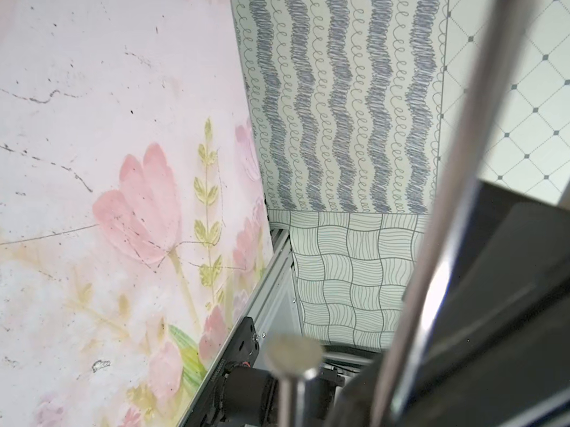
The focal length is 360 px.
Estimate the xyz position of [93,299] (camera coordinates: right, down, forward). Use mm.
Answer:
(-148, 63, 273)

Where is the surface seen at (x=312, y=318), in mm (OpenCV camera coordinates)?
(61, 222, 791)

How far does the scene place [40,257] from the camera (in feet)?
0.769

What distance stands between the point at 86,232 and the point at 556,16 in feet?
1.782

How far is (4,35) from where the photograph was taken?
21.7cm

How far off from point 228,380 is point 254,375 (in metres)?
0.032

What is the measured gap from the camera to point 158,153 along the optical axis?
347 mm

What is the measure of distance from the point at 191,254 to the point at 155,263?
5.8cm

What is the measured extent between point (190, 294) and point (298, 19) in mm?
388

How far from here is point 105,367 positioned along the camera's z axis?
0.928 feet

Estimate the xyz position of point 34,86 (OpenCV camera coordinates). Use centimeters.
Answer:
(-15.9, -7.4, 23.3)

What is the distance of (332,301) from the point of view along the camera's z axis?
749 millimetres

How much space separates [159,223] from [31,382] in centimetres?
15.9

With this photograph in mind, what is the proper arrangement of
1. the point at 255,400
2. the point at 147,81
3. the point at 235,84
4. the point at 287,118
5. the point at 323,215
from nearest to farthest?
the point at 147,81, the point at 255,400, the point at 235,84, the point at 287,118, the point at 323,215

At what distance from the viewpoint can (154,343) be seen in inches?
13.35

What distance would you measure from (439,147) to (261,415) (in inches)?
16.75

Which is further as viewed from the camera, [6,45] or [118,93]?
[118,93]

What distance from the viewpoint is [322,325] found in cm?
79.0

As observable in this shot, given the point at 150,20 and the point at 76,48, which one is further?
the point at 150,20

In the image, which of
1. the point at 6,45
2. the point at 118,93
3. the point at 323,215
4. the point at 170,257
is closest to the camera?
the point at 6,45

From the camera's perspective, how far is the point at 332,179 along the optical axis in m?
0.626

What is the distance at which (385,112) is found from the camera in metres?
0.550
